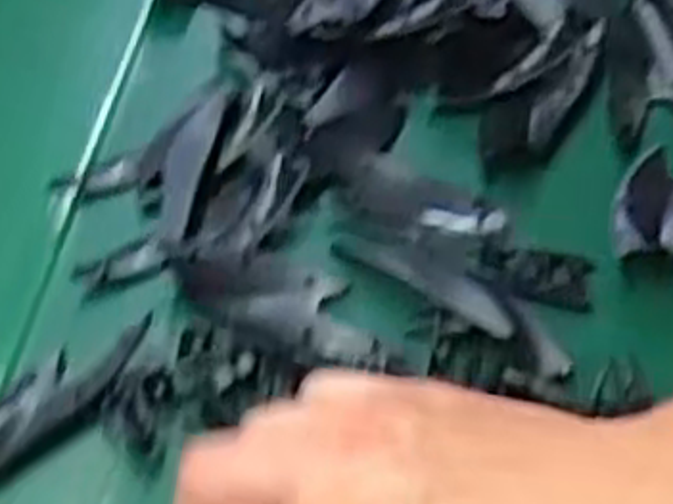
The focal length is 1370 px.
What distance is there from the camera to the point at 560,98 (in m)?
0.608

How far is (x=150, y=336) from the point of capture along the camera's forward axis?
505 mm

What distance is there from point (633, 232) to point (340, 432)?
191mm

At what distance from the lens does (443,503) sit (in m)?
0.370

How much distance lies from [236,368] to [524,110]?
183 millimetres

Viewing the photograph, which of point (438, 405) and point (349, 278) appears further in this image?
point (349, 278)

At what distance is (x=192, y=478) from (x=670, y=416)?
0.446 feet

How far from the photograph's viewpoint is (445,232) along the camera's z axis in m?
0.560

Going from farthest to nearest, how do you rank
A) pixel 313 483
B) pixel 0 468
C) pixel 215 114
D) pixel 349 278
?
pixel 215 114, pixel 349 278, pixel 0 468, pixel 313 483

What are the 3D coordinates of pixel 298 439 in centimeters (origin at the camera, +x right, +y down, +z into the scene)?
(-1.1, 5.4, 40.1)

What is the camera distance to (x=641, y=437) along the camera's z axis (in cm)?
39.2

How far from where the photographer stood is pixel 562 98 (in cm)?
60.8

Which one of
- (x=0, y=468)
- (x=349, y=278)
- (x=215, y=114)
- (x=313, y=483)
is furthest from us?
(x=215, y=114)

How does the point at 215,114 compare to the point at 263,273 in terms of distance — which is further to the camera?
the point at 215,114

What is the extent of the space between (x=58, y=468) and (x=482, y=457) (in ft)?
0.560

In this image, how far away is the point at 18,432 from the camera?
480mm

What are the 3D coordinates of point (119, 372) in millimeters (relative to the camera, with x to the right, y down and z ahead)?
(-78, 44, 493)

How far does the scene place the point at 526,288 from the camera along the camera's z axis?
54.4 centimetres

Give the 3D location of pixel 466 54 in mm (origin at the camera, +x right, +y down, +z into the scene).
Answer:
(57, -87, 612)

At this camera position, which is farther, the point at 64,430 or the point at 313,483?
the point at 64,430

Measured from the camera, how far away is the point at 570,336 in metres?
0.532

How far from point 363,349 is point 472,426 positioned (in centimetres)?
12.7

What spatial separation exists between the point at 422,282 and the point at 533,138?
0.336 feet
